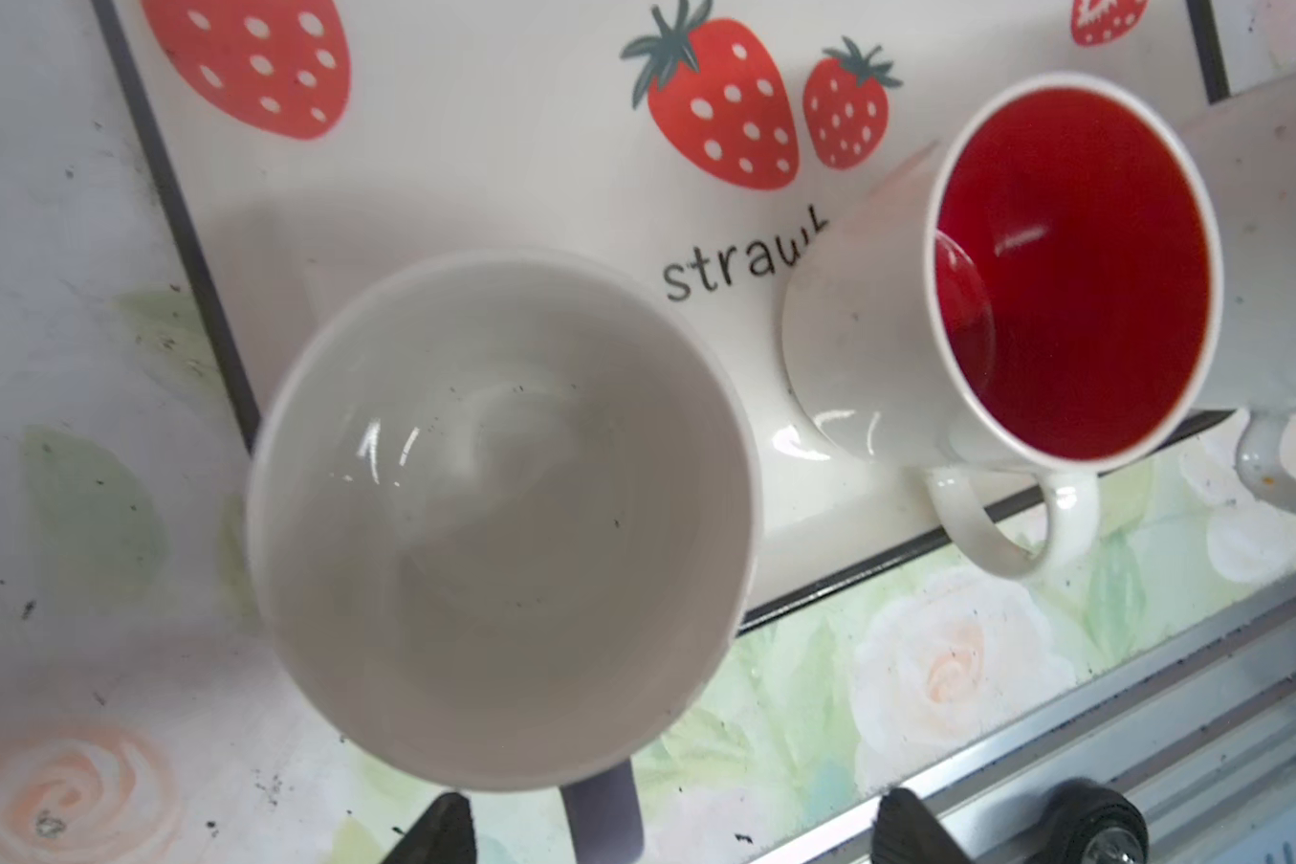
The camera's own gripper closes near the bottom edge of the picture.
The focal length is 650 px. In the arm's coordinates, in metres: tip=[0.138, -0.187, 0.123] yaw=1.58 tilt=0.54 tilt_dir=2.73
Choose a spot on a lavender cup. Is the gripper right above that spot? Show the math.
Lavender cup: at (498, 518)
Where the gripper would land: (642, 771)
Offset right in the image ≈ -0.027 m
Offset up in the image ≈ 0.038 m
Image right, in the arm's axes = (cos(yaw), sin(yaw)) = (cos(1.58), sin(1.58)) = (-0.009, 1.000)
Image up, in the arm's axes = (-sin(yaw), cos(yaw)) = (-1.000, -0.009)
Move = offset right × image right + offset up × image up = -0.027 × (-0.009, 1.000) + 0.038 × (-1.000, -0.009) = (-0.038, -0.027) m
New position = tip + move = (0.138, -0.187) + (-0.038, -0.027) = (0.100, -0.214) m
Length of the move = √((-0.038)² + (-0.027)²) = 0.047 m
Lined up (within 0.02 m)? 0.047 ≥ 0.02, so no
